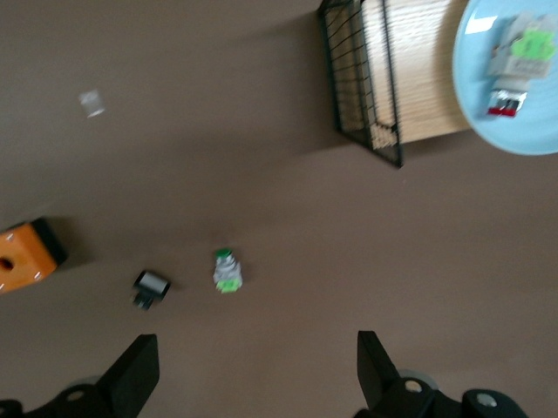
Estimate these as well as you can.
1. Which one is more distant from the lens: the point at (394, 387) or the point at (323, 337)?
The point at (323, 337).
2. Which one is more distant from the lens: the point at (452, 50) or the point at (534, 211)?
The point at (534, 211).
3. How far away does the point at (538, 310) sit from the point where this was shot? Round it.
60 cm.
4. Tell me how far into the scene the point at (418, 359) sits, measured from the camera. Round it.
63 cm.
5. Need depth of the point at (388, 294) from the camera. Round it.
58 cm.
6. Please determine how far apart the point at (538, 310) and the point at (534, 211) are. Round it.
20 cm.
